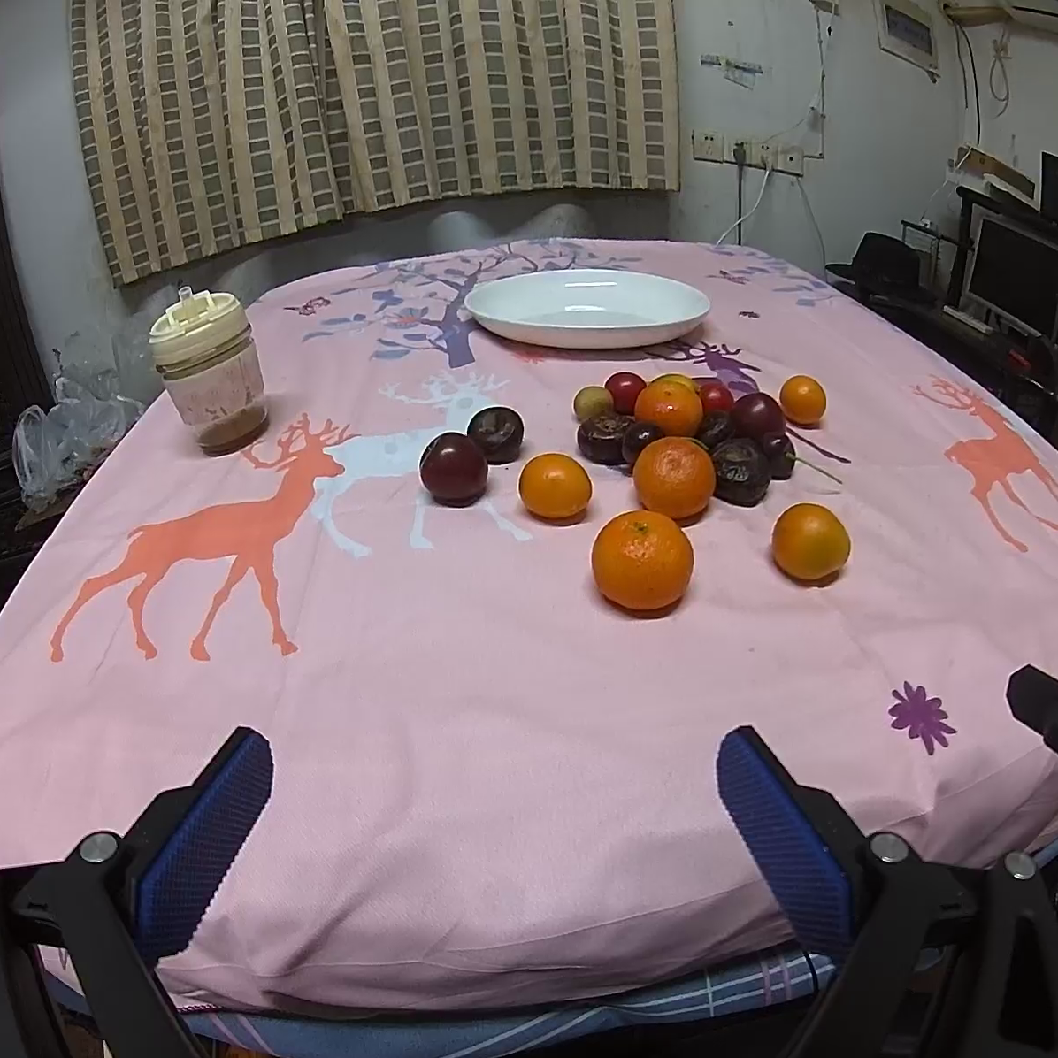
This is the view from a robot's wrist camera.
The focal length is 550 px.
> Scanning the image right to left, which of the dark fruit located at (454, 464) or the small smooth orange fruit located at (640, 556) would the arm reach last?
The dark fruit.
> After a 90-degree counterclockwise rotation of the image, is the dark fruit located at (454, 464) positioned below or above the small smooth orange fruit located at (640, 556)?
Below.
